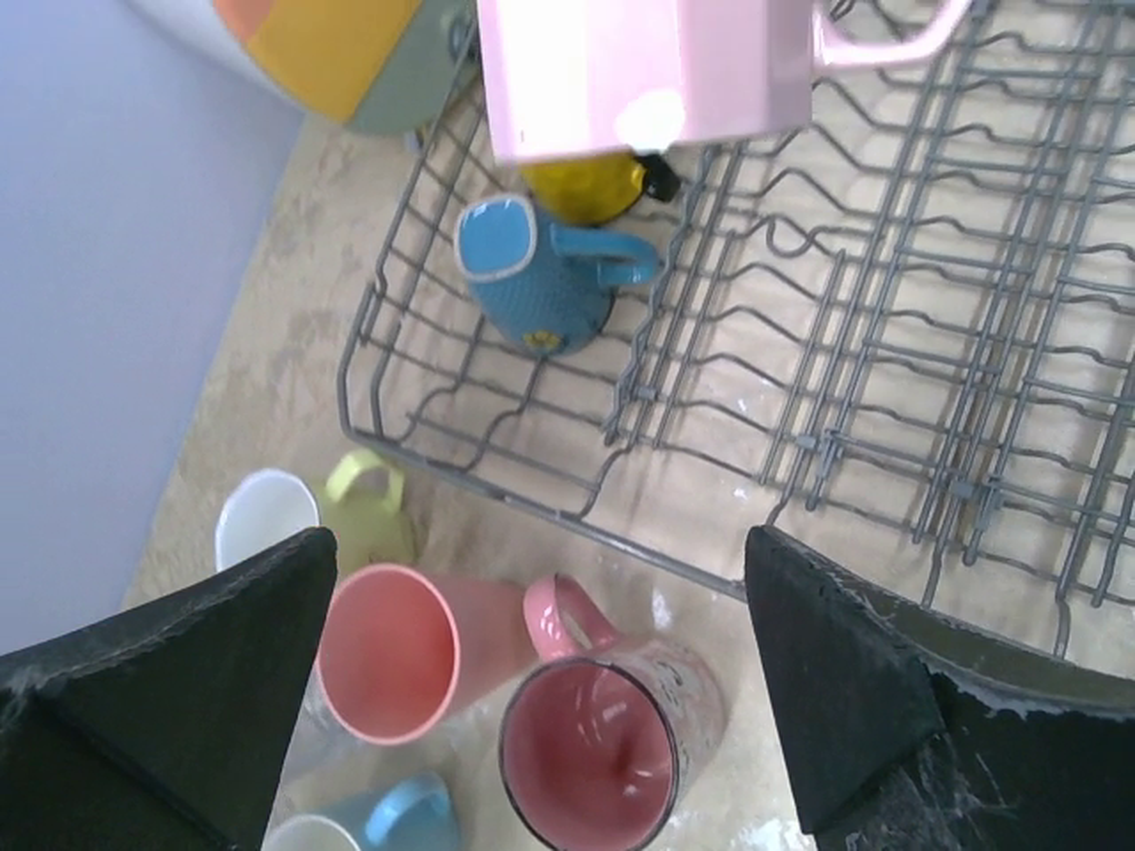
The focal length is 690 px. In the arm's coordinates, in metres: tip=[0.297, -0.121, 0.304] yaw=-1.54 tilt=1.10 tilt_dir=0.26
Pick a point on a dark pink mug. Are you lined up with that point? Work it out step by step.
Dark pink mug: pixel (603, 745)
Spot straight below the gripper: (757, 573)
Error right in the picture ≈ -0.091 m
Error up in the picture ≈ -0.099 m
Picture right, in the arm's axes = (cos(yaw), sin(yaw)) = (cos(-1.54), sin(-1.54)) = (0.031, -1.000)
Picture up, in the arm's axes = (-sin(yaw), cos(yaw)) = (1.000, 0.031)
Move = error right × picture right + error up × picture up = -0.091 × (0.031, -1.000) + (-0.099) × (1.000, 0.031) = (-0.102, 0.088) m
New position = tip + move = (0.297, -0.121) + (-0.102, 0.088) = (0.195, -0.033) m
Distance to move = √((-0.102)² + 0.088²) = 0.135 m
Lined up (within 0.02 m)? 0.135 ≥ 0.02, so no
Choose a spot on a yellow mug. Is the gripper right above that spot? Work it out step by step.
Yellow mug: pixel (594, 185)
Spot straight below the gripper: (757, 573)
Error right in the picture ≈ -0.079 m
Error up in the picture ≈ 0.244 m
Picture right, in the arm's axes = (cos(yaw), sin(yaw)) = (cos(-1.54), sin(-1.54)) = (0.031, -1.000)
Picture up, in the arm's axes = (-sin(yaw), cos(yaw)) = (1.000, 0.031)
Move = error right × picture right + error up × picture up = -0.079 × (0.031, -1.000) + 0.244 × (1.000, 0.031) = (0.242, 0.087) m
New position = tip + move = (0.297, -0.121) + (0.242, 0.087) = (0.539, -0.034) m
Distance to move = √(0.242² + 0.087²) = 0.257 m
Lined up (within 0.02 m)? 0.257 ≥ 0.02, so no
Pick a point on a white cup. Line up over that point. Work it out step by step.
White cup: pixel (266, 518)
Spot straight below the gripper: (757, 573)
Error right in the picture ≈ -0.289 m
Error up in the picture ≈ 0.035 m
Picture right, in the arm's axes = (cos(yaw), sin(yaw)) = (cos(-1.54), sin(-1.54)) = (0.031, -1.000)
Picture up, in the arm's axes = (-sin(yaw), cos(yaw)) = (1.000, 0.031)
Move = error right × picture right + error up × picture up = -0.289 × (0.031, -1.000) + 0.035 × (1.000, 0.031) = (0.026, 0.290) m
New position = tip + move = (0.297, -0.121) + (0.026, 0.290) = (0.323, 0.169) m
Distance to move = √(0.026² + 0.290²) = 0.291 m
Lined up to begin with (within 0.02 m)? 0.291 ≥ 0.02, so no
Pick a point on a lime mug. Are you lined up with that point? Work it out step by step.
Lime mug: pixel (369, 506)
Spot straight below the gripper: (757, 573)
Error right in the picture ≈ -0.229 m
Error up in the picture ≈ 0.043 m
Picture right, in the arm's axes = (cos(yaw), sin(yaw)) = (cos(-1.54), sin(-1.54)) = (0.031, -1.000)
Picture up, in the arm's axes = (-sin(yaw), cos(yaw)) = (1.000, 0.031)
Move = error right × picture right + error up × picture up = -0.229 × (0.031, -1.000) + 0.043 × (1.000, 0.031) = (0.036, 0.230) m
New position = tip + move = (0.297, -0.121) + (0.036, 0.230) = (0.333, 0.109) m
Distance to move = √(0.036² + 0.230²) = 0.233 m
Lined up (within 0.02 m)? 0.233 ≥ 0.02, so no
